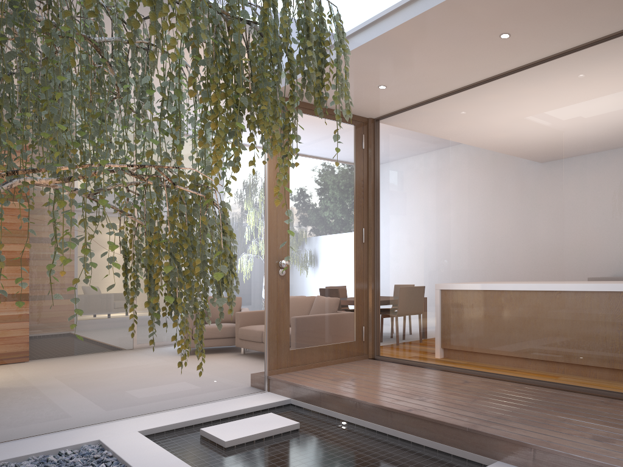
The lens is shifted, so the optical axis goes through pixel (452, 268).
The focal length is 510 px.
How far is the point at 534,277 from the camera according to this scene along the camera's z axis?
3910 millimetres

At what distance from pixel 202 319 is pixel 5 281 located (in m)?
2.06

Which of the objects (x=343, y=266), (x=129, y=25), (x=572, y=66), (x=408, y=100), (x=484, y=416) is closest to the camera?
(x=129, y=25)

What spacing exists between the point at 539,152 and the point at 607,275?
1.09 m

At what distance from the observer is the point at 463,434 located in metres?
2.87

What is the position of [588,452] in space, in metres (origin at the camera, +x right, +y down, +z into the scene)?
(0.64, 0.87, 2.42)

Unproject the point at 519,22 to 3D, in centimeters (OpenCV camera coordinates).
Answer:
(38, -158, 329)

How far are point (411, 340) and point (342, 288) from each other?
868 millimetres

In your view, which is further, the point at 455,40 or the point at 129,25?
the point at 455,40

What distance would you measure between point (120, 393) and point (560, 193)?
11.3 feet

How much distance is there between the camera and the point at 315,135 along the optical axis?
4805 mm

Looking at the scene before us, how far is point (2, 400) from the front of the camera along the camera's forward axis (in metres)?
3.18

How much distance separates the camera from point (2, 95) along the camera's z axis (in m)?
1.97

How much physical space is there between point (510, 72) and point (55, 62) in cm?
336

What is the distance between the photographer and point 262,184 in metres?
4.42

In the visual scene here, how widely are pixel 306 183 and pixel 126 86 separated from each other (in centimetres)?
304

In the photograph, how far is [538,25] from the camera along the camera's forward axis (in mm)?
3333

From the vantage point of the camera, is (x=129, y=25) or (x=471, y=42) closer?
(x=129, y=25)

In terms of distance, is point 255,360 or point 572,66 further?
point 255,360

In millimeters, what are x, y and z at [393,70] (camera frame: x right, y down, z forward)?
(-515, -1554, 4028)

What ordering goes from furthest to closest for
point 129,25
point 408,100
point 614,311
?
1. point 408,100
2. point 614,311
3. point 129,25

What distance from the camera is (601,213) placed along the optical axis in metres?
3.53

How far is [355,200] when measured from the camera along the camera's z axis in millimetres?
5122
